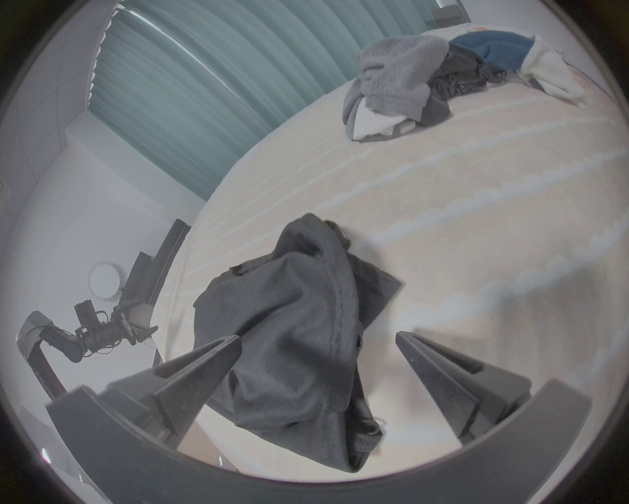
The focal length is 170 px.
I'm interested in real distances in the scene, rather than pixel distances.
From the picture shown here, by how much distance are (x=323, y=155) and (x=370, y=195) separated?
0.18m

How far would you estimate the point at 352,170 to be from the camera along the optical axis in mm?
225

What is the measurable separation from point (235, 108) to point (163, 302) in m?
1.61

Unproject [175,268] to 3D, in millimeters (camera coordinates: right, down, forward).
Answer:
(-688, 80, 697)

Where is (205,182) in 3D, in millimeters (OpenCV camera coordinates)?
(-1482, -951, 1981)

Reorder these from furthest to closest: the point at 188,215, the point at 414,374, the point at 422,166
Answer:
the point at 188,215
the point at 422,166
the point at 414,374

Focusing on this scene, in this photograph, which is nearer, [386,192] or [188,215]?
[386,192]

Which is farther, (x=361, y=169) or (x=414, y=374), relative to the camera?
(x=361, y=169)

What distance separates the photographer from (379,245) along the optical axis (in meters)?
0.15

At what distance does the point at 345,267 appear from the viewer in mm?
122

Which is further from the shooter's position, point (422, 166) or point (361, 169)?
point (361, 169)

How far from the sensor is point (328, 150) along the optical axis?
31.0cm

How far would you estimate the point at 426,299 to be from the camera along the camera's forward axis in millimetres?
103

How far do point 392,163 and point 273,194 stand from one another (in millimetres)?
253

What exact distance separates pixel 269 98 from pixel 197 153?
43.87 inches

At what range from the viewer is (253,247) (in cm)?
28.6

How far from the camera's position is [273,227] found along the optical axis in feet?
0.91

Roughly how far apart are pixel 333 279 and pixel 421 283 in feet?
0.21

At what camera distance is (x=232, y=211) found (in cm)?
49.5

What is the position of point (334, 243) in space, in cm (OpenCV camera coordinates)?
(1.6, -0.6, 13.1)

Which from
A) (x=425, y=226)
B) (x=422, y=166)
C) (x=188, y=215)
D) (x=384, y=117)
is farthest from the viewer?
(x=188, y=215)

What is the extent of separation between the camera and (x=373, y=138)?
0.749ft

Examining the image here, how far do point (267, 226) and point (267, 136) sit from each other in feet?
3.55
